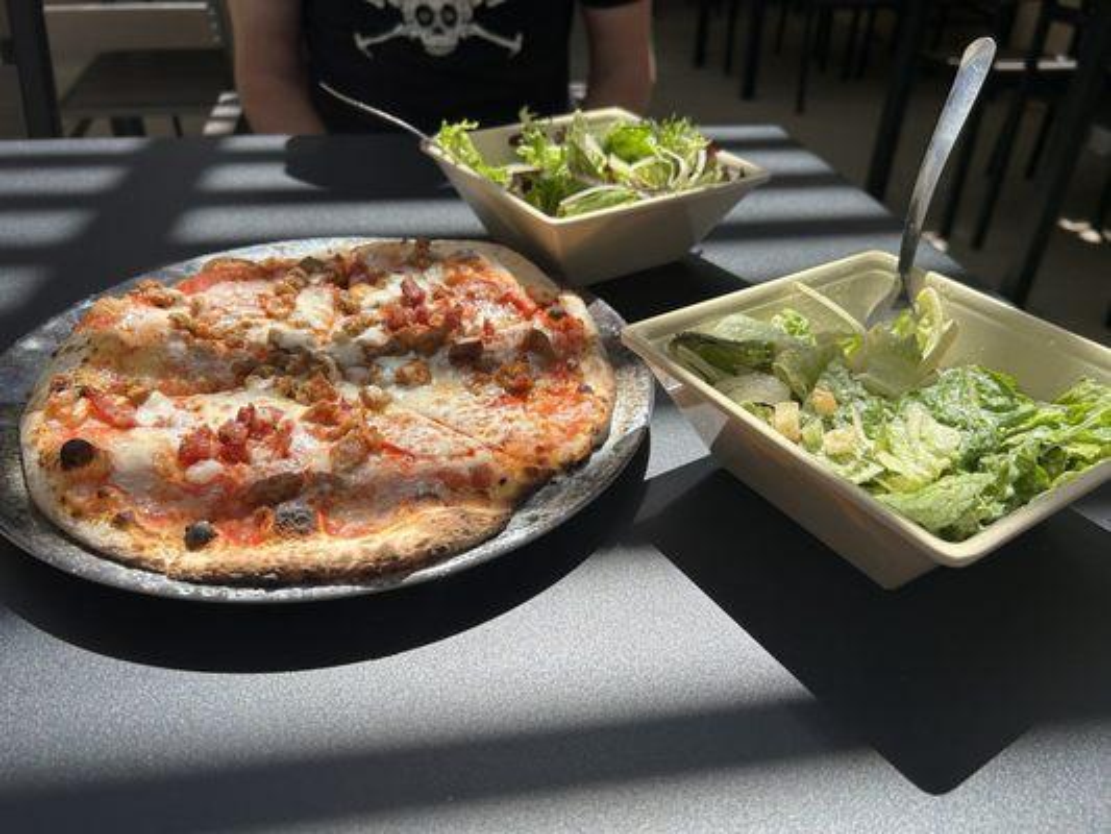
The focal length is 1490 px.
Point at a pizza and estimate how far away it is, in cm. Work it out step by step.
Position in the image: (317, 411)
Edge pixels: (26, 457), (609, 365)
Apparent span = √((609 - 26)² + (457 - 365)²) = 590 px
True span ≈ 29.8 cm
Distance = focal length · true span / apparent span = 1490 · 29.8 / 590 = 75.3 cm
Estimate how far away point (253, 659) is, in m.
0.65
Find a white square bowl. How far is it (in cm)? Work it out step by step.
Position in the image: (599, 228)
Edge pixels: (457, 190), (716, 224)
Apparent span = √((716 - 457)² + (224 - 190)²) = 261 px
True span ≈ 15.4 cm
Distance = focal length · true span / apparent span = 1490 · 15.4 / 261 = 87.9 cm
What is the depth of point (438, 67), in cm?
120.9
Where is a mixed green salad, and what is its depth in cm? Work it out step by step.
Position in the image: (593, 161)
Edge pixels: (436, 144), (738, 172)
Apparent span = √((738 - 436)² + (172 - 144)²) = 303 px
True span ≈ 19.1 cm
Distance = focal length · true span / apparent span = 1490 · 19.1 / 303 = 93.9 cm
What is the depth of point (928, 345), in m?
0.75
